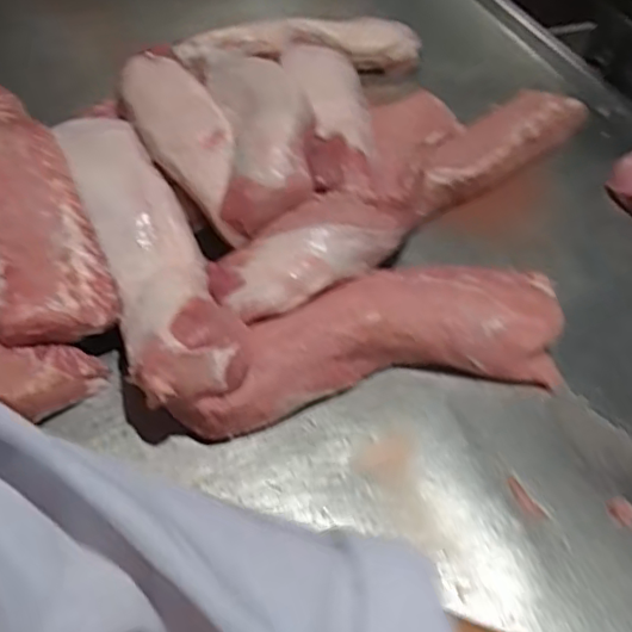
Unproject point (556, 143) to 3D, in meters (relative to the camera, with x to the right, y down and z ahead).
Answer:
(0.394, -0.283, 1.095)

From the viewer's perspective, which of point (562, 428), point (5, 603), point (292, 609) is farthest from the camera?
point (562, 428)

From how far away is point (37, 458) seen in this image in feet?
0.78

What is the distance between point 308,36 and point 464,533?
89.2cm

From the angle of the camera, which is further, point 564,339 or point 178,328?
point 564,339

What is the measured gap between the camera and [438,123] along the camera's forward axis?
1027mm

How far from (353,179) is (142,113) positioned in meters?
0.30

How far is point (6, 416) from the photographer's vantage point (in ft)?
0.76

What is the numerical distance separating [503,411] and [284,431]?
0.790 ft

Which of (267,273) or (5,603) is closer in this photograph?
(5,603)

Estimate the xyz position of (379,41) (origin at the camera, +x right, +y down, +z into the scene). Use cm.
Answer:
(11.6, -50.0, 121.5)

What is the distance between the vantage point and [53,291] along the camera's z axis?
0.70 m

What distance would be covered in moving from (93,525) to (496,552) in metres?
0.47

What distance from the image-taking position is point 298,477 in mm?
665

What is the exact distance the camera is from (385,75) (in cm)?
121.7

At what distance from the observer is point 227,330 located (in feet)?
2.13

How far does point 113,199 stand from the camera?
0.80 metres

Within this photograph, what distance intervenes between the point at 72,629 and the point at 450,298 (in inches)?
23.20

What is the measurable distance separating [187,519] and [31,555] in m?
0.06

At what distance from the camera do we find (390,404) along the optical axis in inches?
28.72

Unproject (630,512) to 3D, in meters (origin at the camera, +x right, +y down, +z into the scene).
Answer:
(0.310, 0.194, 0.660)

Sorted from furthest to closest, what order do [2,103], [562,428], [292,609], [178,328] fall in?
1. [2,103]
2. [562,428]
3. [178,328]
4. [292,609]

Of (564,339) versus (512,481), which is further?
(564,339)
